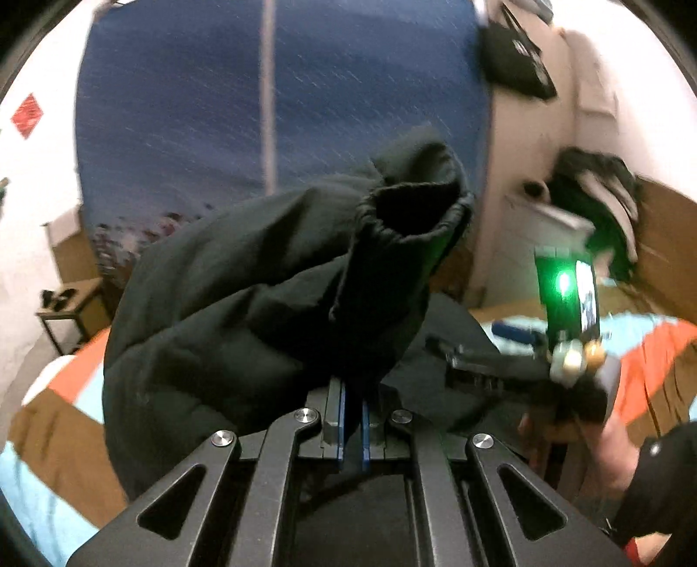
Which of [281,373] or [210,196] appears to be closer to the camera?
[281,373]

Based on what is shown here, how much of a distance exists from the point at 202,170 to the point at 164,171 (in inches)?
5.39

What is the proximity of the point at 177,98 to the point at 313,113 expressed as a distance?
433 mm

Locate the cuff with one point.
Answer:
[414,209]

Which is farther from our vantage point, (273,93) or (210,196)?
(210,196)

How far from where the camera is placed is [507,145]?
0.880m

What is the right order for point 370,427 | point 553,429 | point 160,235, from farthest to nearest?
point 160,235, point 553,429, point 370,427

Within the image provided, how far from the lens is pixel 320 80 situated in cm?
58.7

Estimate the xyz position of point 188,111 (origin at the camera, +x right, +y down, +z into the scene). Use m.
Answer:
(-0.472, -0.537, 0.535)

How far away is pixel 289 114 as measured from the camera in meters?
0.626

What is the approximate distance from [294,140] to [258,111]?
0.477 feet

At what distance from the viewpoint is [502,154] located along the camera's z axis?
89.8 cm

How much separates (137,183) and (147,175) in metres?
0.054

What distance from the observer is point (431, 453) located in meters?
0.063

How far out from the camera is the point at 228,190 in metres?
0.684

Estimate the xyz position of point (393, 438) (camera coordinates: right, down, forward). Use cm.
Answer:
(1.4, 4.7, 7.8)

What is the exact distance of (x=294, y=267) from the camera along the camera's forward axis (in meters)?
0.125

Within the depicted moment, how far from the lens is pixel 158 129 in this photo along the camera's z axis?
53.1 centimetres
